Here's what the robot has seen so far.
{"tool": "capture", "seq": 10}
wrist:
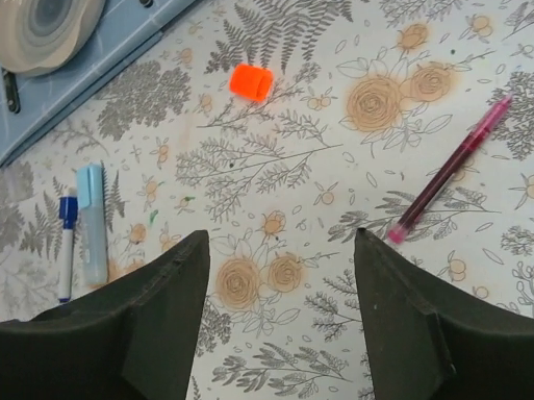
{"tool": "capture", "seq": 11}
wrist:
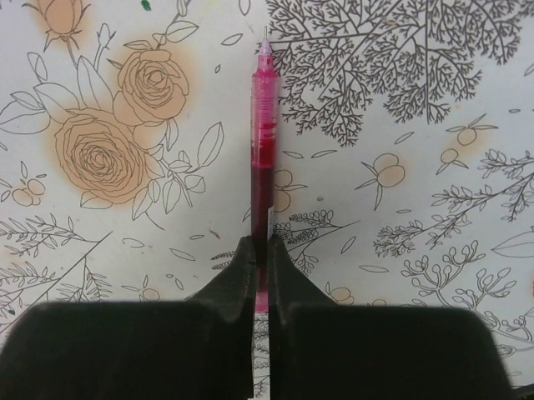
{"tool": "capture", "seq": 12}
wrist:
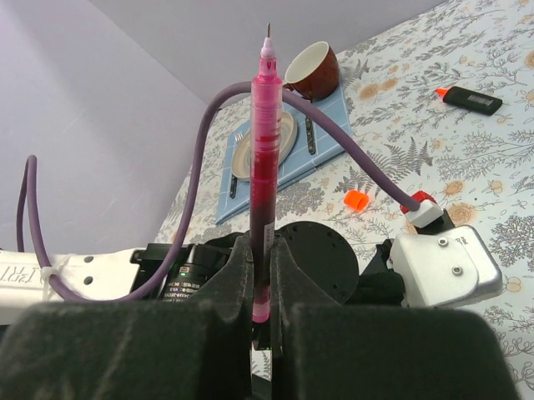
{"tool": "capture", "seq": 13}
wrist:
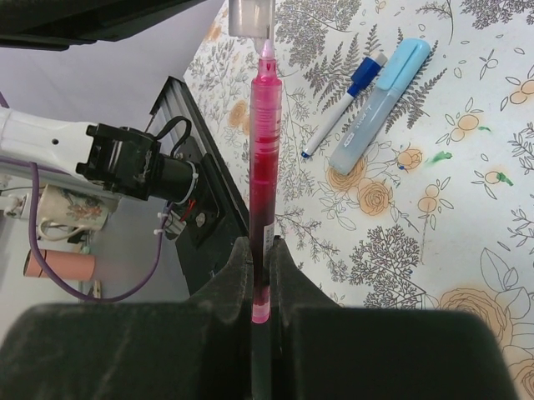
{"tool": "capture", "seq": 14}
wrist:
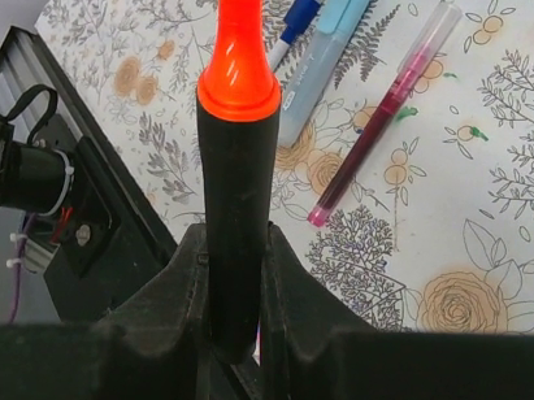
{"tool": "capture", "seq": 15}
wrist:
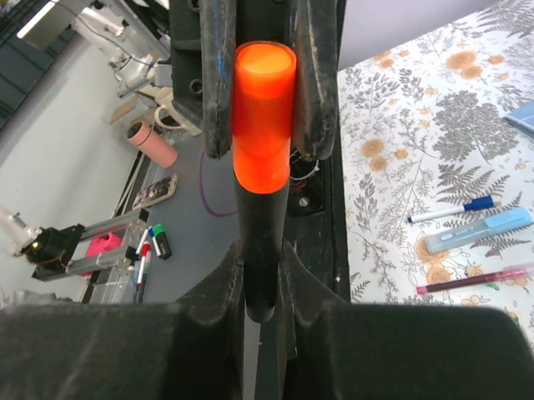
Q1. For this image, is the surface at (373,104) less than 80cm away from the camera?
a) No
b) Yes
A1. b

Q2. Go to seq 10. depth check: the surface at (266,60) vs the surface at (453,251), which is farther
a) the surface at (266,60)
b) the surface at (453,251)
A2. a

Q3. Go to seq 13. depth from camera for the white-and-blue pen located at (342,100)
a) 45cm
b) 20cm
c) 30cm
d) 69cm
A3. c

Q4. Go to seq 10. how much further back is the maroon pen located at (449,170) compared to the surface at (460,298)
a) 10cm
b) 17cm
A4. b

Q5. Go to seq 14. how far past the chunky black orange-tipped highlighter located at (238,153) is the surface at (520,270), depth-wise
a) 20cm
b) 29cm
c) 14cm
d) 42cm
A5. c

